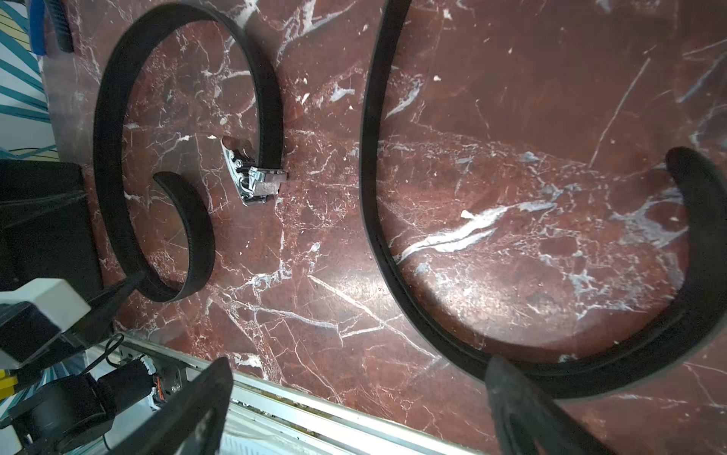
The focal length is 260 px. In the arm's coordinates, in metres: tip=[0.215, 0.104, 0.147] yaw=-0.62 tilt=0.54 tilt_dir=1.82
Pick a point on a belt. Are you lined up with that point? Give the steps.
Belt: pixel (574, 381)
Spot straight below the gripper: (426, 268)
Gap right in the picture ≈ 0.105 m
Gap up in the picture ≈ -0.059 m
Picture right, in the arm's axes = (cos(yaw), sin(yaw)) = (cos(-0.62), sin(-0.62)) = (0.814, -0.581)
Picture up, in the arm's axes = (-sin(yaw), cos(yaw)) = (0.581, 0.814)
Move = gap right × picture right + gap up × picture up = 0.105 × (0.814, -0.581) + (-0.059) × (0.581, 0.814) = (0.051, -0.109) m
Target = tip + move = (0.215, 0.104) + (0.051, -0.109) = (0.266, -0.005) m
Length of the move = √(0.051² + (-0.109)²) = 0.120 m
Lined up (within 0.02 m)? 0.120 ≥ 0.02, so no
